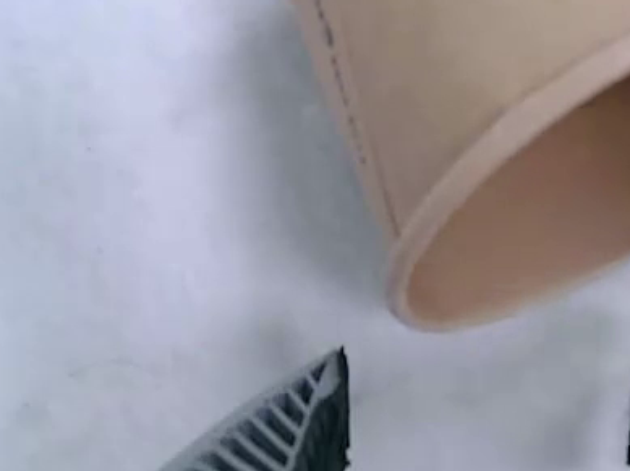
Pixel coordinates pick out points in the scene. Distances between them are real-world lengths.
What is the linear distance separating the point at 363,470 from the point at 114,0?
11.7cm

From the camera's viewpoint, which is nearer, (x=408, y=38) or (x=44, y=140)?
(x=408, y=38)

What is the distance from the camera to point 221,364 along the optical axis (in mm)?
162

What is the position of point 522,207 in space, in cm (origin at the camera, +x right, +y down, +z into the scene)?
(3.9, -0.5, 13.8)

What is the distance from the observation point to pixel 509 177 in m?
0.140

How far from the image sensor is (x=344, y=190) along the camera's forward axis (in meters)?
0.159

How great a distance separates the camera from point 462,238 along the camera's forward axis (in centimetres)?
13.3

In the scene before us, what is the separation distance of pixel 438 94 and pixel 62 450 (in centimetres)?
12.5

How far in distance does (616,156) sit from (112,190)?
0.352ft

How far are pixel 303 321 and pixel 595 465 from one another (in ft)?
0.217

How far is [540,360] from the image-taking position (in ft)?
0.482

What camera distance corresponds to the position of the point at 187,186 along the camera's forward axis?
0.166 metres

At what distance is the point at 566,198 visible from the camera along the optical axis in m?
0.137

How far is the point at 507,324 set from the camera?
0.150 meters

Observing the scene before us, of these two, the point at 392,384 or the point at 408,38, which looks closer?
the point at 408,38

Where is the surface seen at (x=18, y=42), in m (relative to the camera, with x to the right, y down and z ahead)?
(-0.067, -0.044, 0.174)

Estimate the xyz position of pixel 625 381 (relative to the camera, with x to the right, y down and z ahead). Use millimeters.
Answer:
(62, 29, 144)

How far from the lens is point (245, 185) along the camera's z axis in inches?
6.42

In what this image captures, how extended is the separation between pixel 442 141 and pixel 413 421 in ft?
0.273

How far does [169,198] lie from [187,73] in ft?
0.092

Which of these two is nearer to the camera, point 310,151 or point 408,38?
point 408,38
